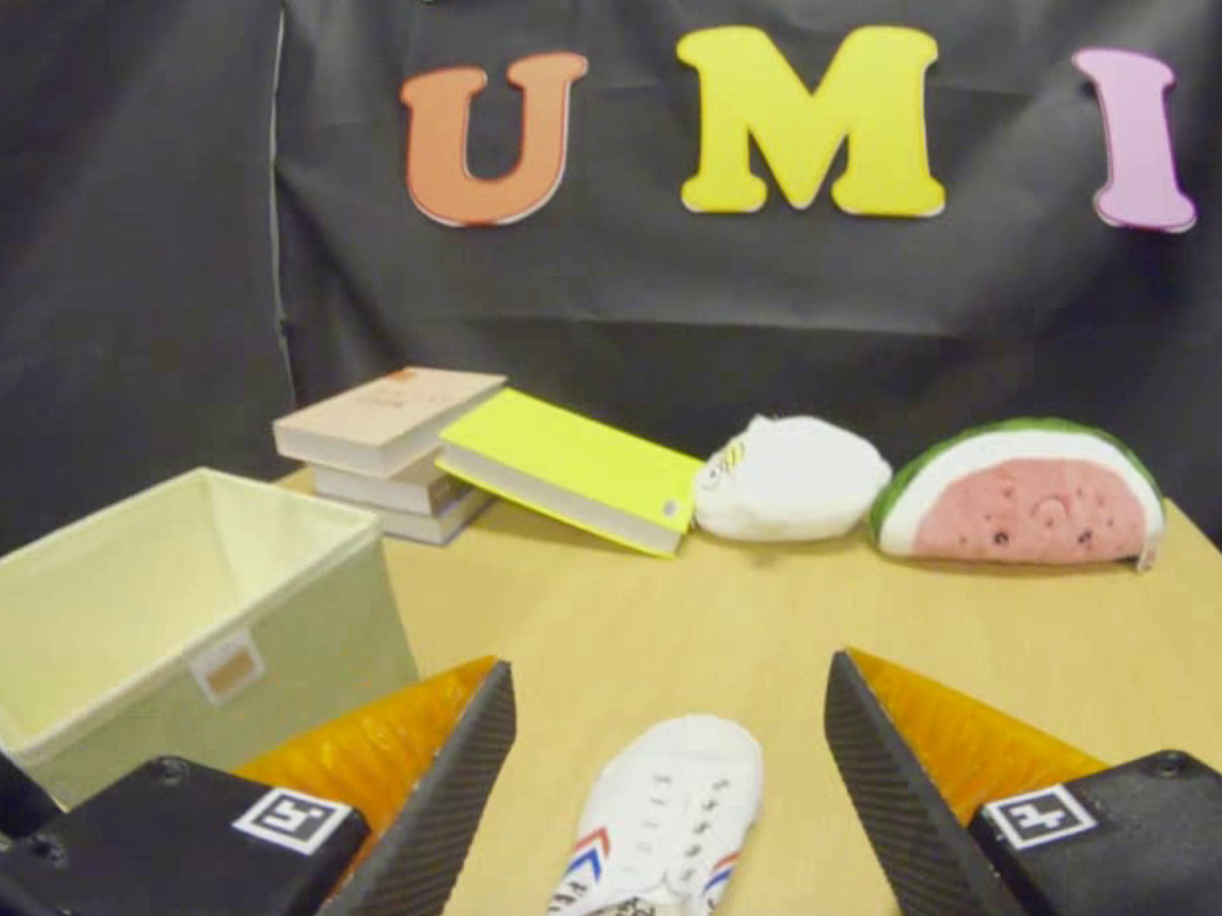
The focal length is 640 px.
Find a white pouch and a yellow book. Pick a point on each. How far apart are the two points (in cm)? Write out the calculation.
White pouch: pixel (790, 476), depth ≈ 59.1 cm
Yellow book: pixel (573, 466), depth ≈ 62.7 cm
Offset in the image plane ≈ 21.0 cm
Depth offset = 62.7 − 59.1 = 3.6 cm
Total distance = √(offset in the image plane² + depth offset²) = √(21.0² + 3.6²) = 21.3 cm
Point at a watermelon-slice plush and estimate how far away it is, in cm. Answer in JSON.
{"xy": [1023, 494], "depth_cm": 51.9}
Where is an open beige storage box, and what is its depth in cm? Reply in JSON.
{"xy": [180, 624], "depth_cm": 34.1}
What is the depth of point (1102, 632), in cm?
39.8
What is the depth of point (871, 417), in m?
0.866
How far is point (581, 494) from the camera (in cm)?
58.9
